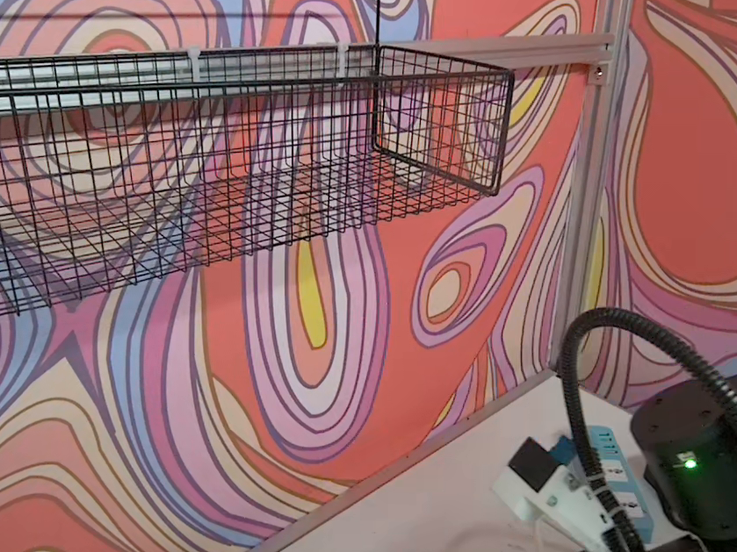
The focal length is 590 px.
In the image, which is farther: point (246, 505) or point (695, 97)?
point (695, 97)

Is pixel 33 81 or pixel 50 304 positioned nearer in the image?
pixel 33 81

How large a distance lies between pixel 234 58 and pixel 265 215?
151 millimetres

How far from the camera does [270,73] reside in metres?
0.462

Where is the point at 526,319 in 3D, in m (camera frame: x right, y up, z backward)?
(0.235, -0.061, -0.878)

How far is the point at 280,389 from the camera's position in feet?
2.019

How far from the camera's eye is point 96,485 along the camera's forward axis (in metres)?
0.506

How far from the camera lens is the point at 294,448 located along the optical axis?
2.121ft

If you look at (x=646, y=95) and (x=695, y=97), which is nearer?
(x=695, y=97)

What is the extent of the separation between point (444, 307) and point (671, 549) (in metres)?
0.437

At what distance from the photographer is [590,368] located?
0.940 meters

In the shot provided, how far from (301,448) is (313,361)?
0.097 metres

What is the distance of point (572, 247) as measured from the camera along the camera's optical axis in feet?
2.916

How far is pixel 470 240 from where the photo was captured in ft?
2.455

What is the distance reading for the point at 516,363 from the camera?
2.922 feet

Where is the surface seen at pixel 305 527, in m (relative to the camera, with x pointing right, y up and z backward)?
(-0.070, -0.264, -0.655)

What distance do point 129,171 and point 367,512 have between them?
1.394 ft
